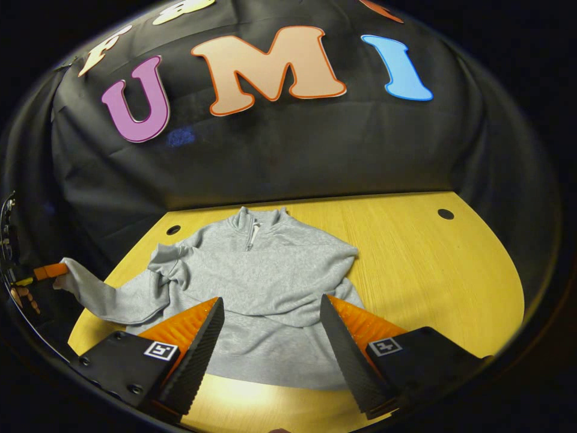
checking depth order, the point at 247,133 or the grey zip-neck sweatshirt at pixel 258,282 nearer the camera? the grey zip-neck sweatshirt at pixel 258,282
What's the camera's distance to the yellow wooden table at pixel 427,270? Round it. 0.31 metres
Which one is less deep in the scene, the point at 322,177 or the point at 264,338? the point at 264,338
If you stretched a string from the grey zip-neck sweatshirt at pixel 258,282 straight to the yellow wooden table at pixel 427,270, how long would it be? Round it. 0.35 metres
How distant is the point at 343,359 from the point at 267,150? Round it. 0.54 metres
